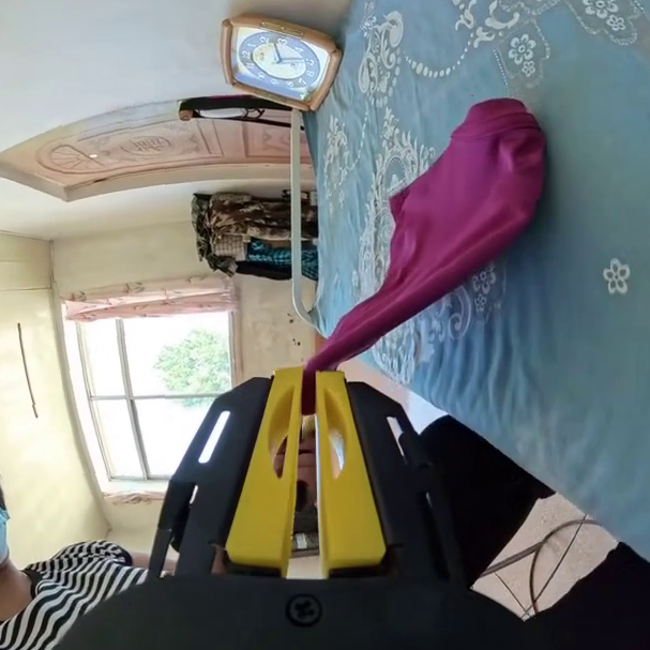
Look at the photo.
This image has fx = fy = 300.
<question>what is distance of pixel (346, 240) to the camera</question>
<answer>~79.1 cm.</answer>
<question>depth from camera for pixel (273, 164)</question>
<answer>~203.0 cm.</answer>
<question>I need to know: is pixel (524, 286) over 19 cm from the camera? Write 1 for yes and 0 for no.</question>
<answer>1</answer>
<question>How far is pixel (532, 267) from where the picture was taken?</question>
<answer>~22.9 cm.</answer>
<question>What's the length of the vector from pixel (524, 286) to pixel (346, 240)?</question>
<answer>~59.3 cm.</answer>
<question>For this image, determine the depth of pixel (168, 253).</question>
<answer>~290.1 cm.</answer>
